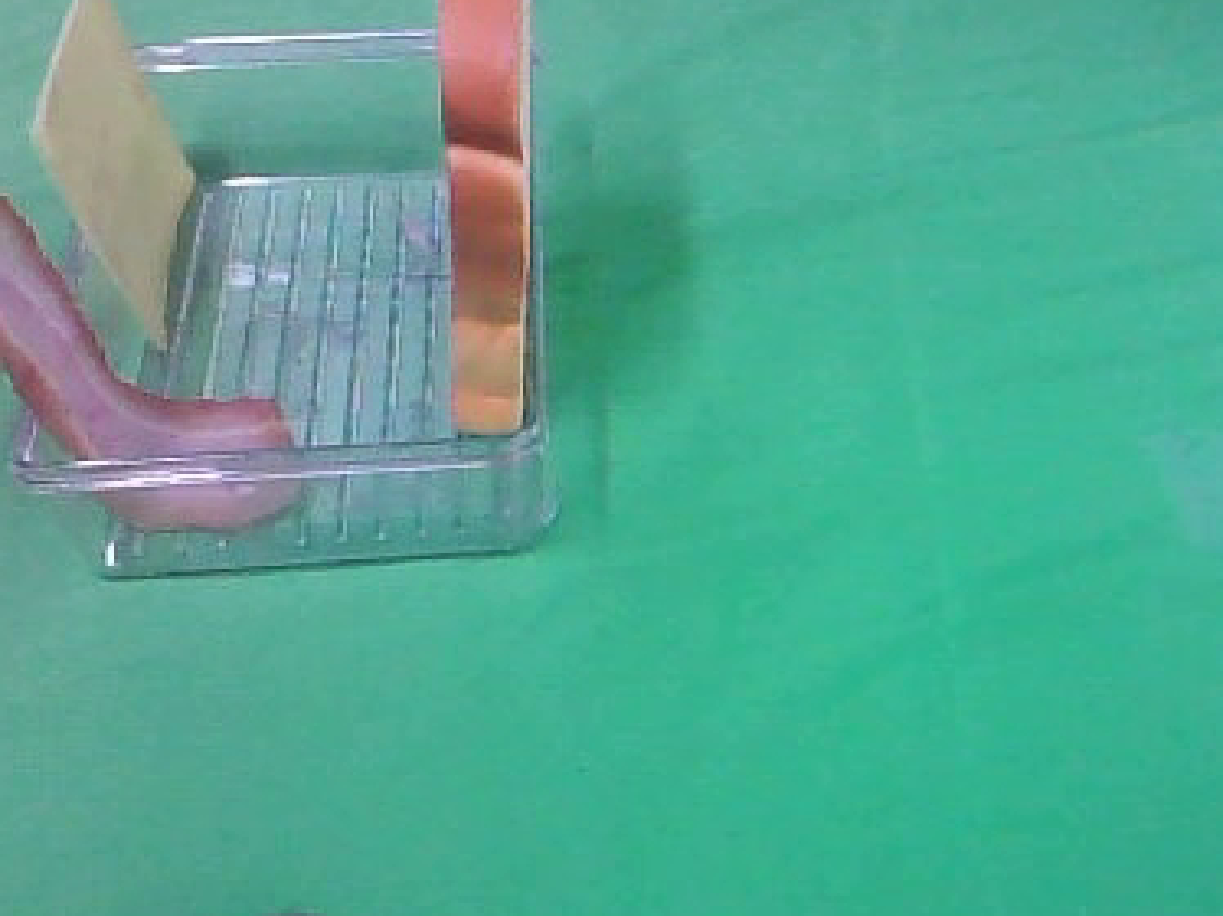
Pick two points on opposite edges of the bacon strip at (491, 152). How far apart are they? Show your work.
Actual span ≈ 2.0 cm
Endpoints: (446, 152), (528, 152)
Span in pixels = 528 − 446 = 82 px
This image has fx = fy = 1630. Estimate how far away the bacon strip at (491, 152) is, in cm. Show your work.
Depth = focal length × actual span ÷ span in pixels = 1630 × 2.0 ÷ 82 = 39.8 cm
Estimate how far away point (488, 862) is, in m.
0.39
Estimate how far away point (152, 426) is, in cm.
45.1
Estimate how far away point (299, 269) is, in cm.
52.8
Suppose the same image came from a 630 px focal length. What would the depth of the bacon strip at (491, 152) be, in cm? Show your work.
Depth = focal length × actual span ÷ span in pixels = 630 × 2.0 ÷ 82 = 15.4 cm
